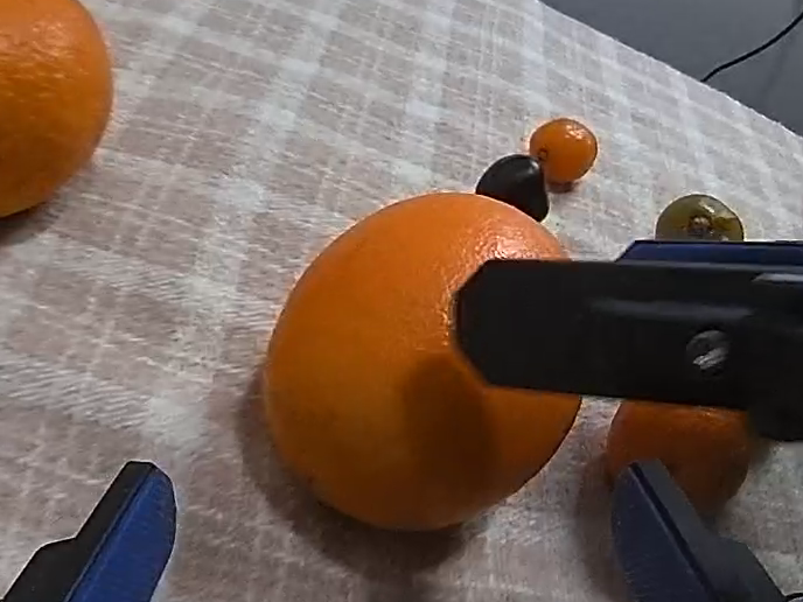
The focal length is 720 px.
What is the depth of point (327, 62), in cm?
26.3
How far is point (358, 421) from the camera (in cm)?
12.0
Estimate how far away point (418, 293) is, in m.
0.124
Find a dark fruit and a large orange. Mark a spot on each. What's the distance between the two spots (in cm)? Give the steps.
Dark fruit: pixel (517, 177), depth ≈ 22.7 cm
Large orange: pixel (382, 414), depth ≈ 11.9 cm
Gap across the image ≈ 6.9 cm
Depth gap = 22.7 - 11.9 = 10.8 cm
Distance = √(gap across the image² + depth gap²) = √(6.9² + 10.8²) = 12.8 cm
